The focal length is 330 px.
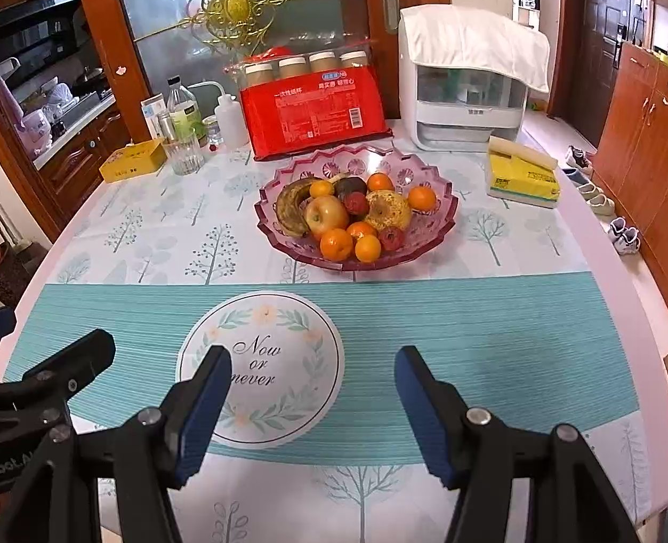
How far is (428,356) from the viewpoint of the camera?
34.8 centimetres

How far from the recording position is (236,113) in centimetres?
64.8

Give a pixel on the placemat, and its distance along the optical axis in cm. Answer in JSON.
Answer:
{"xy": [471, 352], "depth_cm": 34.5}

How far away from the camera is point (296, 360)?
358mm

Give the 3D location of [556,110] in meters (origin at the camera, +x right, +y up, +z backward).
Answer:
(2.220, 1.549, -2.350)

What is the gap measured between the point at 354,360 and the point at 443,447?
0.287 m

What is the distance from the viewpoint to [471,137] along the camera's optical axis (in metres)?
0.594

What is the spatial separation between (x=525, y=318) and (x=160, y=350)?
0.473 metres

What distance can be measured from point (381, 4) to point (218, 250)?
2.074ft

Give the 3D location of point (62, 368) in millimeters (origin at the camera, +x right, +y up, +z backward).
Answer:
(-102, -38, -88)

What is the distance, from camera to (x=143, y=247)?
504mm

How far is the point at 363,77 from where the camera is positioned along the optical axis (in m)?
0.577

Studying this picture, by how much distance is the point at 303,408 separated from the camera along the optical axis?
1.052ft

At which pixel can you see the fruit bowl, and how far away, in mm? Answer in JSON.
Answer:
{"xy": [439, 197], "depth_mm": 439}

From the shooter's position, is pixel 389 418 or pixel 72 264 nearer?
pixel 389 418

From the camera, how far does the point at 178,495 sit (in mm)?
254

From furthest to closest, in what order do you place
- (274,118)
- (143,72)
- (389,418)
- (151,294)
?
(143,72)
(274,118)
(151,294)
(389,418)

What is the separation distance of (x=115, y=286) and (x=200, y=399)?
487mm

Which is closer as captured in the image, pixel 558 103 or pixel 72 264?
pixel 72 264
